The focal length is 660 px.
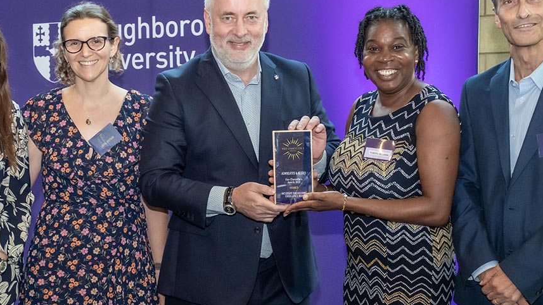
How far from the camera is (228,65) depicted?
2.51 meters

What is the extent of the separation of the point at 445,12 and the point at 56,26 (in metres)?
2.08

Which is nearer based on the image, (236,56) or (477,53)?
(236,56)

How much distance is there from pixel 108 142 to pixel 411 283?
1.27m

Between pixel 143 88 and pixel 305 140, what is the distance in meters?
1.50

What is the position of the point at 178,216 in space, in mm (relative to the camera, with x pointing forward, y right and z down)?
(2433, -346, 237)

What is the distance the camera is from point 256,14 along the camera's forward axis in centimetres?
250

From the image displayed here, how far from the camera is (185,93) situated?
247 centimetres

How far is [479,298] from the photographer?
2430 mm

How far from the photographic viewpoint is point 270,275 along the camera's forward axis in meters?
2.50

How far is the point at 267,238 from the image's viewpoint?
2503 mm

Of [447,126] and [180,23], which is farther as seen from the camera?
[180,23]

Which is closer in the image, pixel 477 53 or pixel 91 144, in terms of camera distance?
pixel 91 144

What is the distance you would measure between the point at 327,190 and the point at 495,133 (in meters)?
0.67

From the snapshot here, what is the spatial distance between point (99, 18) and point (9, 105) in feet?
1.70

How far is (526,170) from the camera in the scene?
236 centimetres

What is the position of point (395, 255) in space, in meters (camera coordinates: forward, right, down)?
(2.33, 0.43, 0.36)

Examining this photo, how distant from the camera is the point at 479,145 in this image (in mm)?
2481

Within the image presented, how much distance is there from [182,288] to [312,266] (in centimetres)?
52

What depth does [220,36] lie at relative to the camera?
2.47 metres

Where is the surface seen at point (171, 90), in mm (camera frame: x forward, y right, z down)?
(2473, -378, -233)
